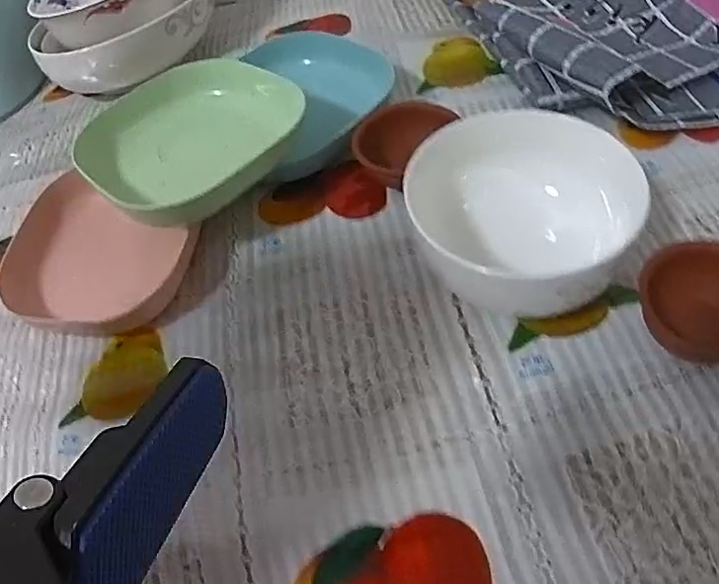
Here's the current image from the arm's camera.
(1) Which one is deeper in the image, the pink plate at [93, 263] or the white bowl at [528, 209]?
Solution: the pink plate
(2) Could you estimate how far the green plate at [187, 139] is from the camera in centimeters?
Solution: 39.5 cm
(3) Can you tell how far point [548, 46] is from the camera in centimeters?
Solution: 37.5 cm
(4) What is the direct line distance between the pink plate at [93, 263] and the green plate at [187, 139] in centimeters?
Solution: 10.5 cm
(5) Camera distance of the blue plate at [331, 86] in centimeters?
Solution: 44.8 cm
